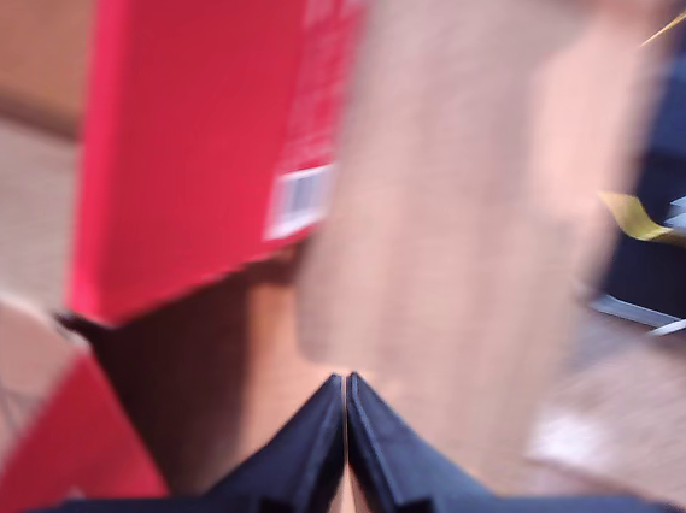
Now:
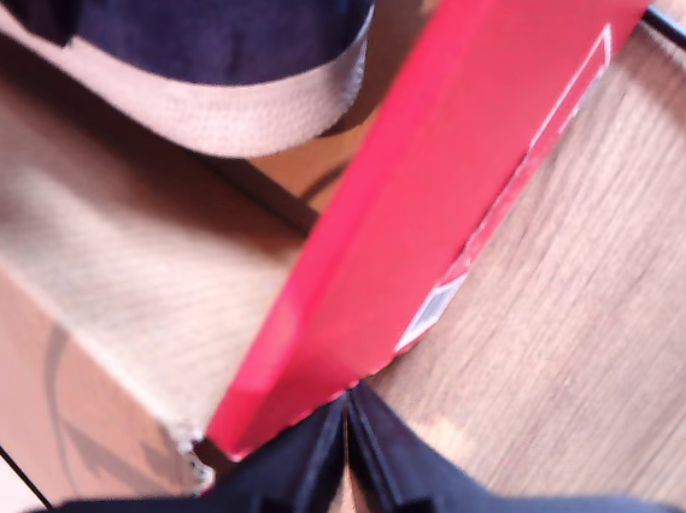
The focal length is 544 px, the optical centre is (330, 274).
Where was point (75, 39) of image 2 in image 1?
moved
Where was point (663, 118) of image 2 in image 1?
out of view
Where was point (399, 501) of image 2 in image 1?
on the gripper
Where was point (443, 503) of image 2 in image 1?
on the gripper
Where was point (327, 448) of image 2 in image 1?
on the gripper
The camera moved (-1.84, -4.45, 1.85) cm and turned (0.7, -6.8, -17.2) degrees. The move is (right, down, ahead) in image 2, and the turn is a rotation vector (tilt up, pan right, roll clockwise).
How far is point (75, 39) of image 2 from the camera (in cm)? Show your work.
Match in image 1: it moved, so can't triangulate
Depth by eye: about 9.8 cm
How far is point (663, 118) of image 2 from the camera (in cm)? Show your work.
Match in image 1: out of view, so can't triangulate
Depth by eye: about 15.5 cm
